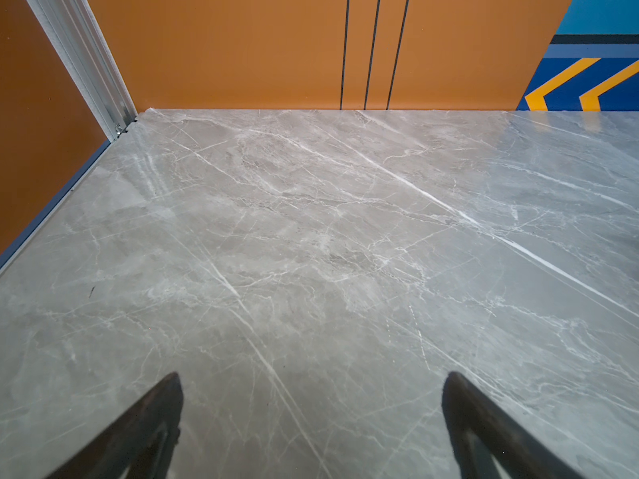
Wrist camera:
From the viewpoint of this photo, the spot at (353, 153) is 0.32 meters away.
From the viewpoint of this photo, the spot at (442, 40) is 0.36 meters away.
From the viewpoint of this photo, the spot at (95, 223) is 0.24 meters away.
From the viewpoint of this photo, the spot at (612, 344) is 0.18 meters away.
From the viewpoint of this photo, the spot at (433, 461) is 0.14 meters away.
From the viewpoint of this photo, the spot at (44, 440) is 0.14 meters away.
